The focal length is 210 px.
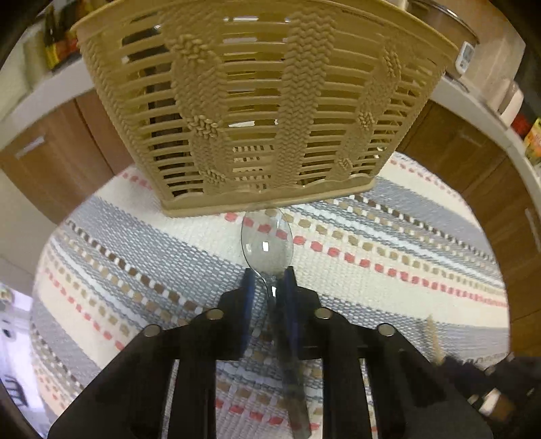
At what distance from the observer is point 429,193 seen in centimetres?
17.2

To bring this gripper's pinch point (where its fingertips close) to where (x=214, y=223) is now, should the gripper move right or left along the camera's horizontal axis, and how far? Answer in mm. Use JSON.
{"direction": "left", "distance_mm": 39}

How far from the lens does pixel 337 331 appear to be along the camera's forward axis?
67 mm

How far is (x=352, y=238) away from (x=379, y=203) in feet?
0.153

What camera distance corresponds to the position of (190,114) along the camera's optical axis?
66mm

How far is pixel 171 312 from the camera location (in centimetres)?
11.3

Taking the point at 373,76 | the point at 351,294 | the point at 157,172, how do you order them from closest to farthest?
the point at 373,76, the point at 157,172, the point at 351,294

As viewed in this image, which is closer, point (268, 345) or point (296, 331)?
point (296, 331)

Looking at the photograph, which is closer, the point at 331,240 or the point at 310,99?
the point at 310,99

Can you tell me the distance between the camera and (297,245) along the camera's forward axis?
5.48 inches

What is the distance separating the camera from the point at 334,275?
0.131 m

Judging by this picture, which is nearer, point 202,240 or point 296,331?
point 296,331

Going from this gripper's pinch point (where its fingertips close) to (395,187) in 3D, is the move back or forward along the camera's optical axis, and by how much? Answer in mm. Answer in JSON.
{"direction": "forward", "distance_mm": 40}

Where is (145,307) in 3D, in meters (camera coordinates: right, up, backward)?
(-0.083, -0.056, -0.112)

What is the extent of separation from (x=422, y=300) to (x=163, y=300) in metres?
0.191

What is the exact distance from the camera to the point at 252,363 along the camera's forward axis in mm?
103

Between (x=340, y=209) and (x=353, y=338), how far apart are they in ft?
0.359

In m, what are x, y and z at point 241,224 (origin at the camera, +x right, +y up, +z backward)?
(-0.020, -0.001, -0.143)

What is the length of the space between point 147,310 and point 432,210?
0.261m

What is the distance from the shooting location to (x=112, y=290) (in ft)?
0.370

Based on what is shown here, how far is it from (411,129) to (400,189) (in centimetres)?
22.7

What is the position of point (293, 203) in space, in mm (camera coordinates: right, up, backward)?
(16, 14, -146)

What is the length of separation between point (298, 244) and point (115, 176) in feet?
0.583

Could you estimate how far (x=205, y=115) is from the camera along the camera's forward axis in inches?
2.70

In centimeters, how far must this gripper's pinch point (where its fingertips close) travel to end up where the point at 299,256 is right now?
2.4

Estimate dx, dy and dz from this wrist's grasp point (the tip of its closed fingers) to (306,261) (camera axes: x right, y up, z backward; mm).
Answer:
(24, 10, -4)

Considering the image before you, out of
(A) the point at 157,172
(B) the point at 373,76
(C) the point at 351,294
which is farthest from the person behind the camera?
(C) the point at 351,294
